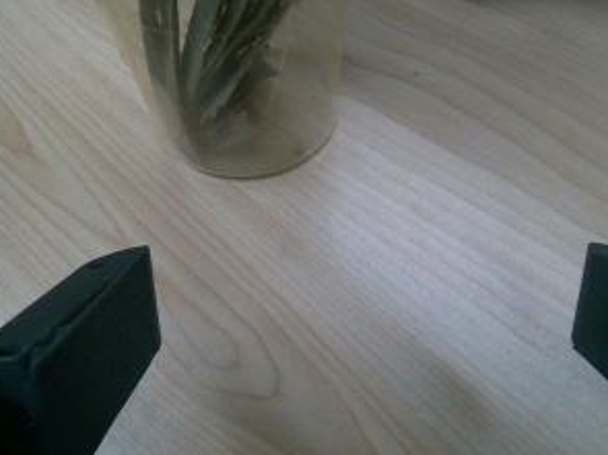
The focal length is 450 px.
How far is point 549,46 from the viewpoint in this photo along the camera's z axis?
17.6 centimetres

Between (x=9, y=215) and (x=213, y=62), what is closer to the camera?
(x=213, y=62)

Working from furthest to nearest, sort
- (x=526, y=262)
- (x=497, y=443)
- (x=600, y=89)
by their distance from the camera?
1. (x=600, y=89)
2. (x=526, y=262)
3. (x=497, y=443)

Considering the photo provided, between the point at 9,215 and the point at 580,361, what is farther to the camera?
the point at 9,215

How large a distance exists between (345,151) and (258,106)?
0.134 ft

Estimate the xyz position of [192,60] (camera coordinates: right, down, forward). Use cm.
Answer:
(-2.8, -4.2, 11.4)

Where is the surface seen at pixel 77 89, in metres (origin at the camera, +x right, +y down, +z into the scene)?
(-0.085, -0.052, 0.171)

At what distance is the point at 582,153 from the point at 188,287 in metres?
0.140

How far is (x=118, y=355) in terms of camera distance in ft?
0.244

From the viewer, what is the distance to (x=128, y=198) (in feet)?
0.487

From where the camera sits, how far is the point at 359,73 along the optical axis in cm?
17.2

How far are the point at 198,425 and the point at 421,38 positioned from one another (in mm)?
161

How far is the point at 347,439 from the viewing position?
0.115m

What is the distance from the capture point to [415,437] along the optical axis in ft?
0.376

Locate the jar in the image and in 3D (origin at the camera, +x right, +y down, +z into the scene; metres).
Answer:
[227,75], at (-0.020, -0.040, 0.117)

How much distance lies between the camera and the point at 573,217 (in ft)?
0.464

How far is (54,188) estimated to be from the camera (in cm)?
15.1

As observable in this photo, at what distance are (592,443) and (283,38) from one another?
5.15 inches
